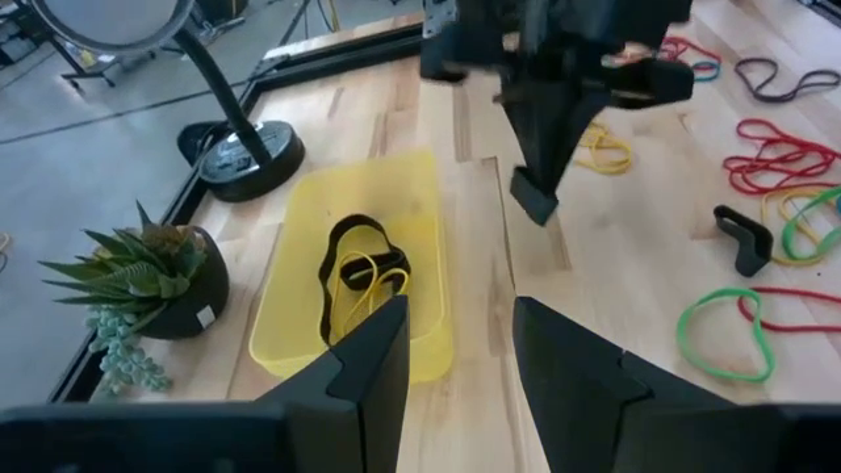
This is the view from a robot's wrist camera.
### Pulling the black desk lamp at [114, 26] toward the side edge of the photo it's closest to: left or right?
left

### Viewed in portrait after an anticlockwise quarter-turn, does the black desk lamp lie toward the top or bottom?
bottom

